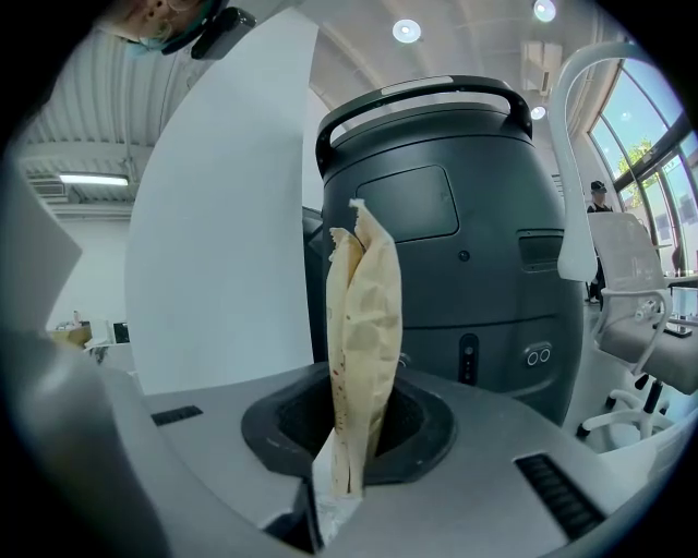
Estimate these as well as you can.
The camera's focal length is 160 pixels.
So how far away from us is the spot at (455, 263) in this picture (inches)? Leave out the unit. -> 8.4
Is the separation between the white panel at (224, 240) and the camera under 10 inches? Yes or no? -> Yes
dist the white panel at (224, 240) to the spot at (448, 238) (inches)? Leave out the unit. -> 12.0
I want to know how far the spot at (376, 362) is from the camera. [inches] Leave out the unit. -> 3.0
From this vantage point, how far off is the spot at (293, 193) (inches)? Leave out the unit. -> 10.5
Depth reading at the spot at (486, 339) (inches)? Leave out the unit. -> 7.5
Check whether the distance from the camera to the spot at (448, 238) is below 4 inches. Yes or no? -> No
